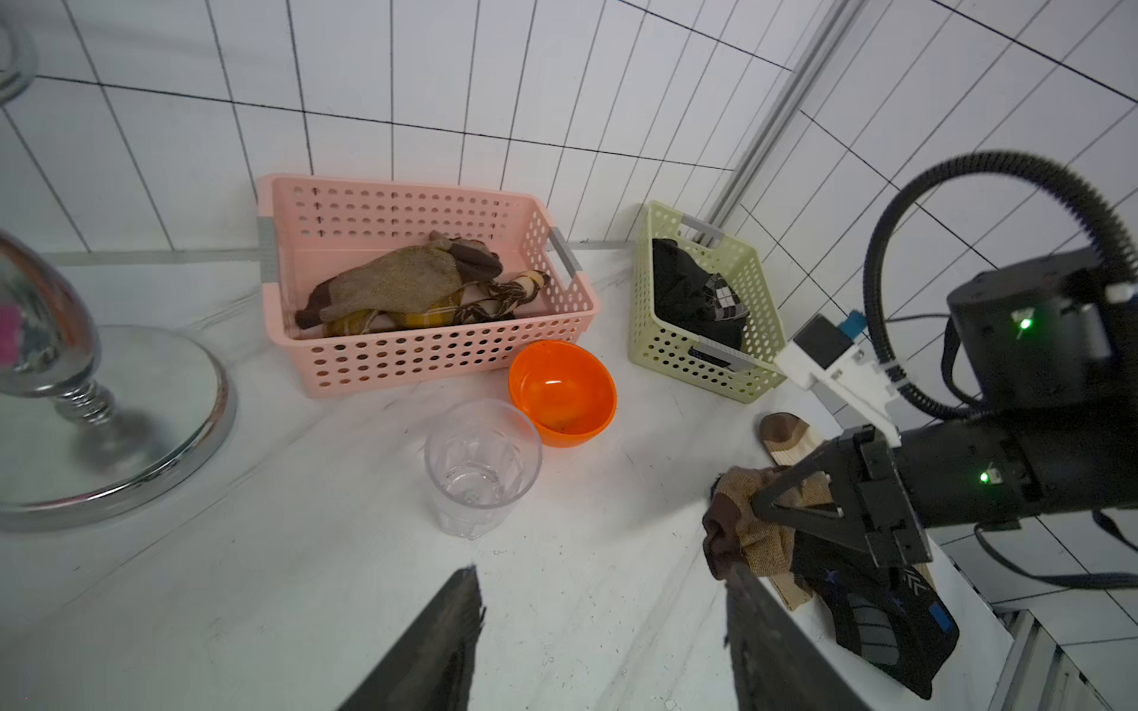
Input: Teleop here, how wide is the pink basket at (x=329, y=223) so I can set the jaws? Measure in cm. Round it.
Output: 30
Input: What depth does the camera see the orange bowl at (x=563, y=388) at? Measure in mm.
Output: 436
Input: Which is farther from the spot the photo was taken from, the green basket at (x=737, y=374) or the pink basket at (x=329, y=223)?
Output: green basket
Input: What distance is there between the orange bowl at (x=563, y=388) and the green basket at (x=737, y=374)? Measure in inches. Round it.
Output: 9
